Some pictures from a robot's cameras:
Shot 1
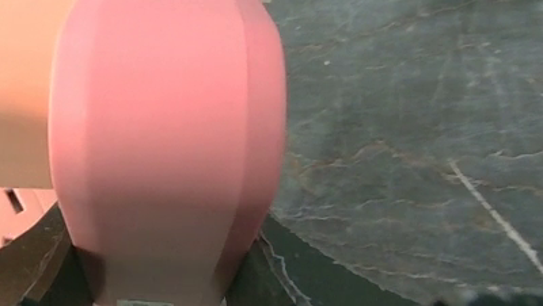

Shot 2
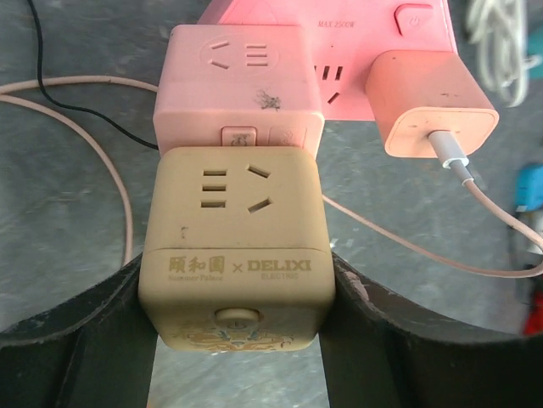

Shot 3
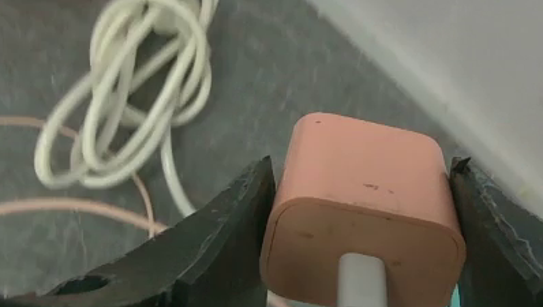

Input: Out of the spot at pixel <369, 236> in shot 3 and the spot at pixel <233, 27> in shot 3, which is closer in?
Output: the spot at pixel <369, 236> in shot 3
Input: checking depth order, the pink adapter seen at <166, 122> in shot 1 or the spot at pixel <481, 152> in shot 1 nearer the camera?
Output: the pink adapter seen at <166, 122> in shot 1
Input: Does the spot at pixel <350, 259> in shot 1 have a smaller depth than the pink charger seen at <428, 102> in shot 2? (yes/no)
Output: no
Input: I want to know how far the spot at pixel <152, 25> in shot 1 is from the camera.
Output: 3.3 inches
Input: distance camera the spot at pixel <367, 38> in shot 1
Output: 11.2 inches
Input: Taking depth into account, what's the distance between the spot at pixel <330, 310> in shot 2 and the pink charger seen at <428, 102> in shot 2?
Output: 3.5 inches
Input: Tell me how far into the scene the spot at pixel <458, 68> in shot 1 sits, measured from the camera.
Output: 10.2 inches
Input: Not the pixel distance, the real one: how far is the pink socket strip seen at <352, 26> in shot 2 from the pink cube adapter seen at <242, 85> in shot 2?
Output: 2.5 inches
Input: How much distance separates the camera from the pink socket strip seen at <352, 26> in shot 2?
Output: 6.1 inches
